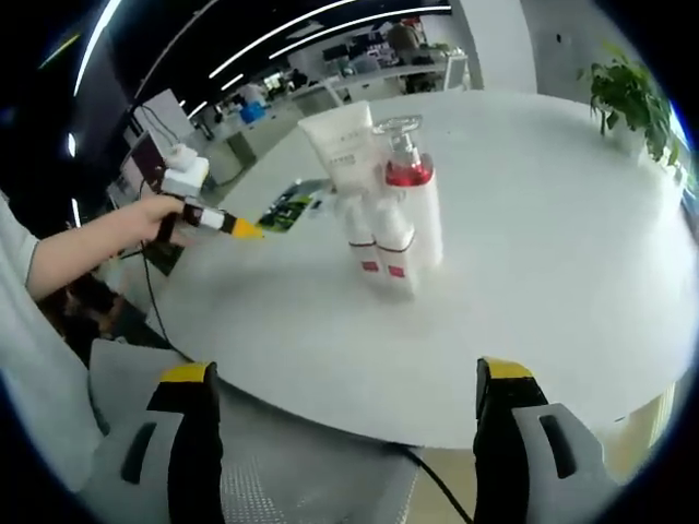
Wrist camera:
Next: depth of the point at (x=330, y=325) minus depth of the point at (x=431, y=209).
A) 6.8 cm
B) 3.6 cm
C) 1.9 cm
D) 12.9 cm
Answer: A
Is the point at (x=172, y=216) less than 17 cm out from the lens?
A) No
B) Yes
Answer: A
How much is the distance from the point at (x=343, y=457) to the point at (x=205, y=175)?
A) 59.4 cm
B) 40.3 cm
Answer: B
